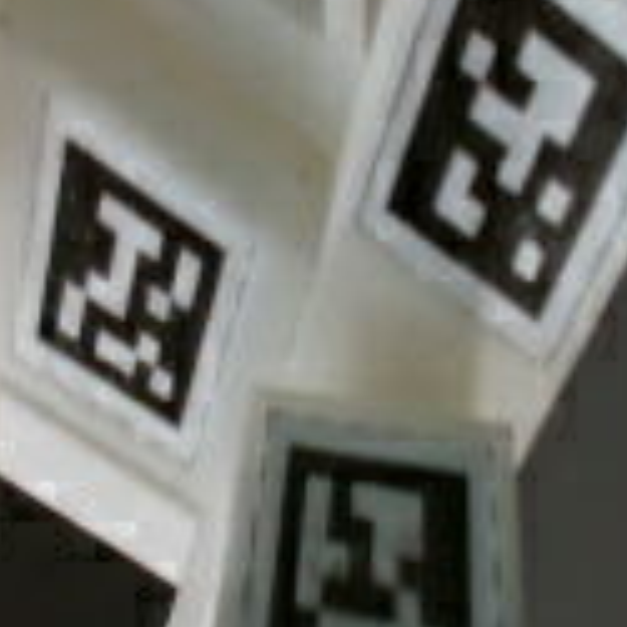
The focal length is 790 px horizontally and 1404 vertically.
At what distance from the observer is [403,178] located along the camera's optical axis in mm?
88

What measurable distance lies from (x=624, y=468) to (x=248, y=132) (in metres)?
0.182

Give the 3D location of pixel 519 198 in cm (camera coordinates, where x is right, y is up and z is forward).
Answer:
(2.3, 0.7, 8.7)

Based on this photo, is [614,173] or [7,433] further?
[7,433]

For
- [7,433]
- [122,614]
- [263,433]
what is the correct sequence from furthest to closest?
[122,614], [7,433], [263,433]

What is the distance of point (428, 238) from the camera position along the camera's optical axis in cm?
9.1

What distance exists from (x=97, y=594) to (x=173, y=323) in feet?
0.678

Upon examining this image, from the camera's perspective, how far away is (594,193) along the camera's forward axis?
0.283 ft

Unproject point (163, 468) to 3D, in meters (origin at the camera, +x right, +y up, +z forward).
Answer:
(-0.021, -0.012, 0.110)

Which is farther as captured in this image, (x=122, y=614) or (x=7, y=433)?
(x=122, y=614)

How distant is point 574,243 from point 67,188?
2.30 inches

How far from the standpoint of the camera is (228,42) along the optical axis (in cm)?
9.3

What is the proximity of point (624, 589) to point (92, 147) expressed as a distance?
0.220 meters

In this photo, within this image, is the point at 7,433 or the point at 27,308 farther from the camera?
the point at 7,433

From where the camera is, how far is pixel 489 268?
0.299ft

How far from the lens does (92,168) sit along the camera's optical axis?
9.2 cm

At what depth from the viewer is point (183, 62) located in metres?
0.093

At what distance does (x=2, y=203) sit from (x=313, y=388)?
40 mm

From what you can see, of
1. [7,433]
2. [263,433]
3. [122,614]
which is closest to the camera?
[263,433]

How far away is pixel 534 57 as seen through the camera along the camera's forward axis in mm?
81

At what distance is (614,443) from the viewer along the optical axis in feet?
0.775

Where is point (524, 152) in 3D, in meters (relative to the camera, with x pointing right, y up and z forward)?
(0.022, 0.010, 0.085)
